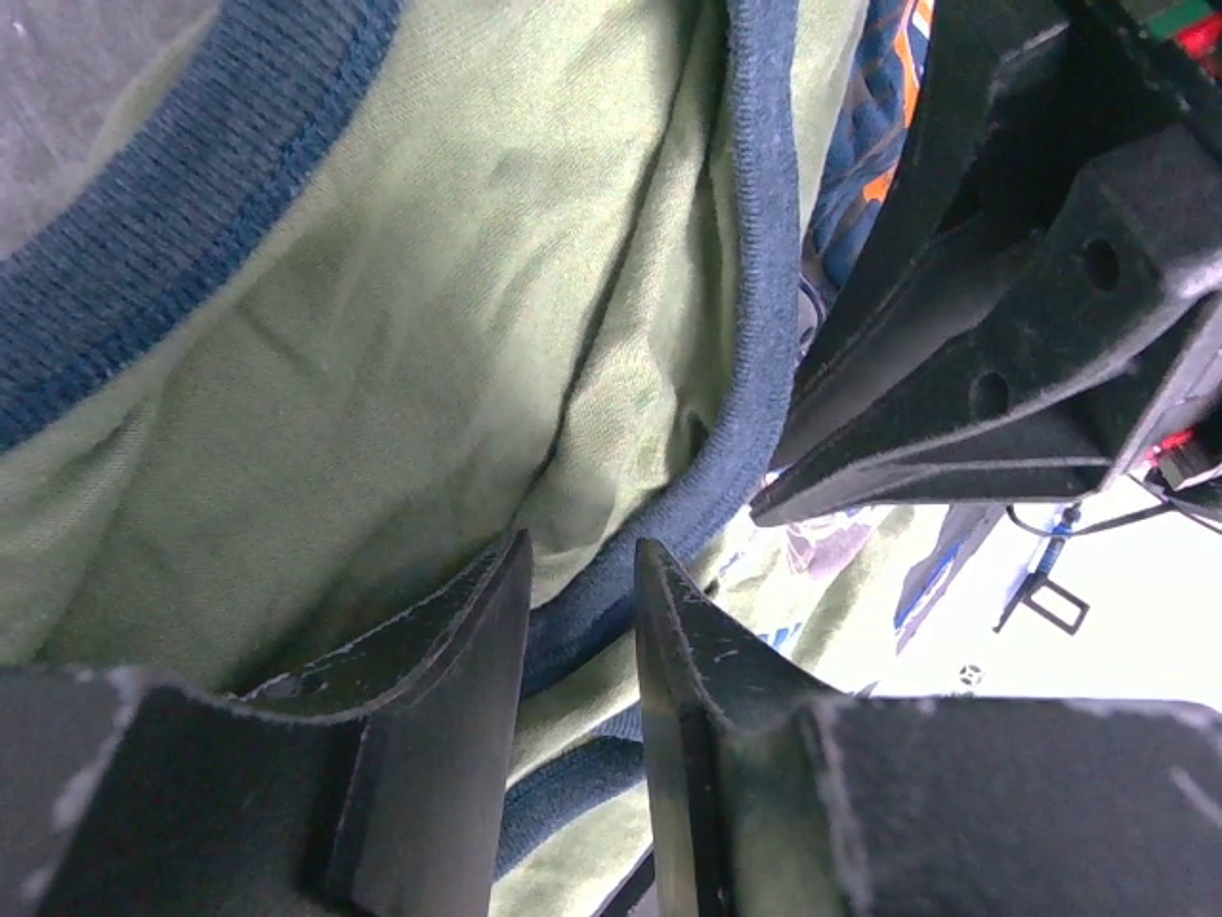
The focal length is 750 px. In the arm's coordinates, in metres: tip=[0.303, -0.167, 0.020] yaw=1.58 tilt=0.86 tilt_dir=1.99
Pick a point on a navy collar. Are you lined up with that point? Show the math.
Navy collar: pixel (592, 612)
Going straight down, the gripper lands at: (569, 546)
Offset right in the picture: about 0.004 m
Offset up in the picture: about -0.020 m
Picture right, in the arm's axes = (cos(yaw), sin(yaw)) = (cos(1.58), sin(1.58)) = (-0.009, 1.000)
Picture up, in the arm's axes = (-sin(yaw), cos(yaw)) = (-1.000, -0.009)
Move = offset right * picture right + offset up * picture up = 0.004 * (-0.009, 1.000) + (-0.020) * (-1.000, -0.009) = (0.020, 0.004) m
New position = tip + move = (0.303, -0.167) + (0.020, 0.004) = (0.323, -0.163) m
Distance to move = sqrt(0.020^2 + 0.004^2) = 0.02040 m
Lined up (within 0.02 m)? 0.02040 >= 0.02, so no
